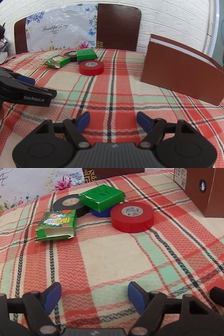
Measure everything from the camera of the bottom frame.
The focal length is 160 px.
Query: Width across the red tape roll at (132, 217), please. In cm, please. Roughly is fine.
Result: 6 cm.
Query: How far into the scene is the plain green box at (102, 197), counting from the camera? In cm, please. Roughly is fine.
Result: 25 cm.
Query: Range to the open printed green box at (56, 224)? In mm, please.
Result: 226 mm.
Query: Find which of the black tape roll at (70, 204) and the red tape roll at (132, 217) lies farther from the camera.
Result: The black tape roll.
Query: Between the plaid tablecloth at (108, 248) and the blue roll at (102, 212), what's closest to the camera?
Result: The plaid tablecloth.
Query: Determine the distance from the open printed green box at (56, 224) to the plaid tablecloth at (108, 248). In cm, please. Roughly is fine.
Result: 9 cm.
